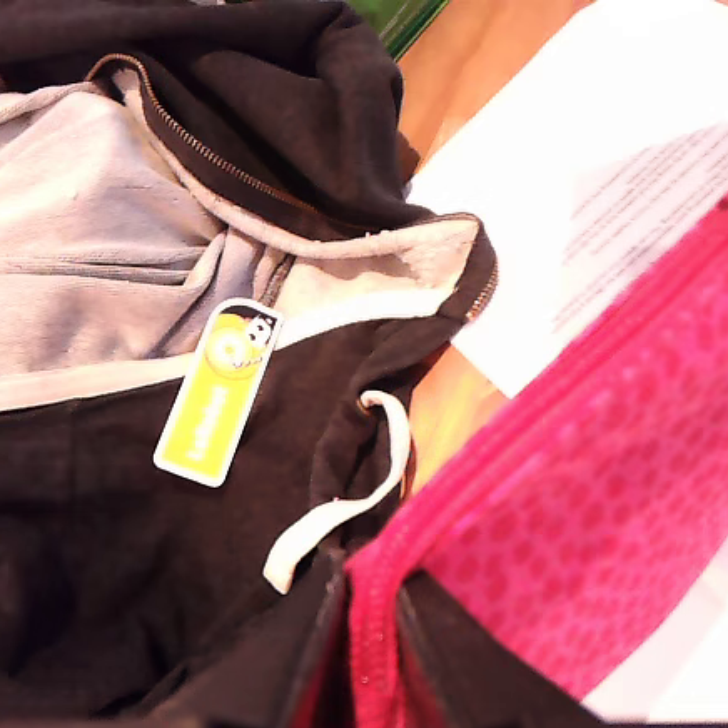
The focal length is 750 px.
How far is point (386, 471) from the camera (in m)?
0.331
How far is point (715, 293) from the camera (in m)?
0.150
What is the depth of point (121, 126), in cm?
37.6
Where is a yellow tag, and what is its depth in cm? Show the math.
Location: (212, 408)
Opposite edges: (185, 476), (254, 303)
Span in the image = √((254 − 185)² + (476 − 303)²) = 186 px
Actual span ≈ 10.0 cm
Distance from the camera = focal length × actual span ÷ span in the image = 750 × 10.0 ÷ 186 = 40.3 cm
